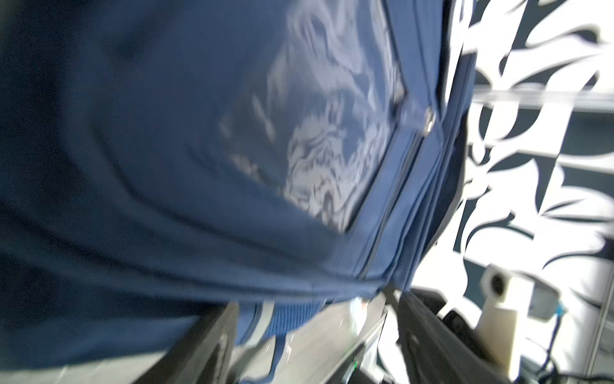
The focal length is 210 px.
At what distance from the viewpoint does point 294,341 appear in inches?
10.33

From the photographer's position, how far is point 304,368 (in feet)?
1.004

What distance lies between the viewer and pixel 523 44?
19.90 inches

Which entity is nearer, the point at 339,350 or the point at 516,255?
the point at 339,350

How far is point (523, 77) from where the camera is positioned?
1.947 feet

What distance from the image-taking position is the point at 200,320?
7.4 centimetres

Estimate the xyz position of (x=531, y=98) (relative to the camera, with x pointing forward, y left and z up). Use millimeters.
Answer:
(626, -638, 234)

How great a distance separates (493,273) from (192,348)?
0.259 meters

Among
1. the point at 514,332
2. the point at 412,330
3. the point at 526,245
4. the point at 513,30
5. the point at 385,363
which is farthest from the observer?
the point at 385,363

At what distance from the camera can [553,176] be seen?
0.581m

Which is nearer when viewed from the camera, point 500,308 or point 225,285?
point 225,285

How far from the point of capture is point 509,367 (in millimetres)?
170

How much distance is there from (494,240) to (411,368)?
0.731 m

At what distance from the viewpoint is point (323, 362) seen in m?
0.362

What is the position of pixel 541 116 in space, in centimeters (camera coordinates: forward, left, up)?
(61.5, -65.5, 18.4)

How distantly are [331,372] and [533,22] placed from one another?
78.7 centimetres

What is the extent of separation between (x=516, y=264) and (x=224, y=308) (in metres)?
0.791

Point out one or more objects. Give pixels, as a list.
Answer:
- bag [167,149]
